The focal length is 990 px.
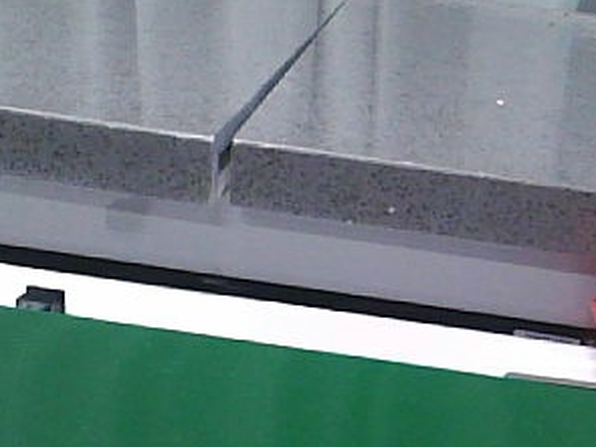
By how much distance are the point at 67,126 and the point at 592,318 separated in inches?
12.14

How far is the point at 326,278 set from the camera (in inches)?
22.48

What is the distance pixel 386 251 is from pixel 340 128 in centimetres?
7.7

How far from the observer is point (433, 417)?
346 millimetres

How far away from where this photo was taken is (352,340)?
21.23 inches

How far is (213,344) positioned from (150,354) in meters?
0.03

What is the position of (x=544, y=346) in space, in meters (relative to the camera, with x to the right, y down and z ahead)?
(0.139, 0.069, 0.549)

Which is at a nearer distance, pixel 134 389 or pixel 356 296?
pixel 134 389

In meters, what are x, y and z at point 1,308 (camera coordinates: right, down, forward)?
(-0.115, 0.033, 0.395)

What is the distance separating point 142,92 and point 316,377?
288mm

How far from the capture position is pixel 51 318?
0.39m

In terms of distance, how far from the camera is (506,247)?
54.1cm

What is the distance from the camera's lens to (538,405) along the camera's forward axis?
1.180 feet

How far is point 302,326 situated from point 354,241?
0.183 feet

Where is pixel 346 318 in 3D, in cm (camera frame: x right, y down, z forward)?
(2.7, 5.4, 56.1)

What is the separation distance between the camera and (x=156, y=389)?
351mm

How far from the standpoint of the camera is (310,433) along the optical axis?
33.2 cm

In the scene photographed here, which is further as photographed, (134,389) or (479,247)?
(479,247)

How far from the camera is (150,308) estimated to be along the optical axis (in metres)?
0.55

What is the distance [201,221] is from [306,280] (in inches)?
2.69
